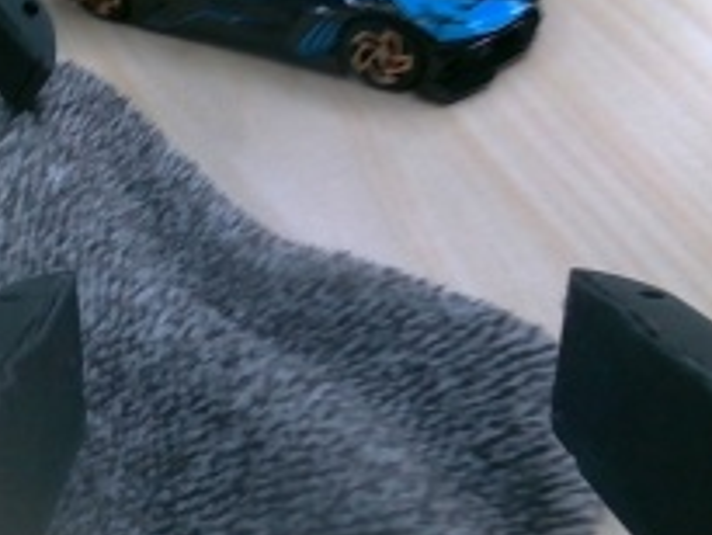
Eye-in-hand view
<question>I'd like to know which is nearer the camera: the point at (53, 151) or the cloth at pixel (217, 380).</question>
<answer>The cloth at pixel (217, 380) is nearer the lens.</answer>
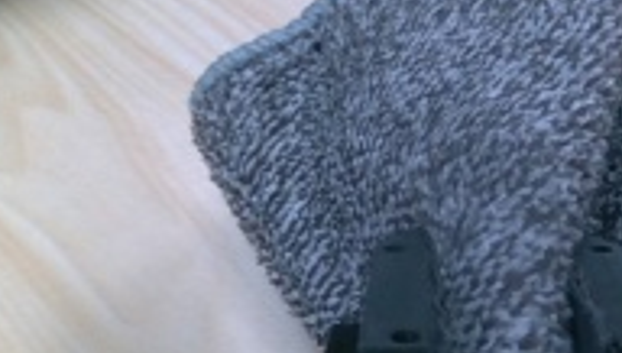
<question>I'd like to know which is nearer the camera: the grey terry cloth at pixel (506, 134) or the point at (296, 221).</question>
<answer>The grey terry cloth at pixel (506, 134) is nearer the lens.</answer>
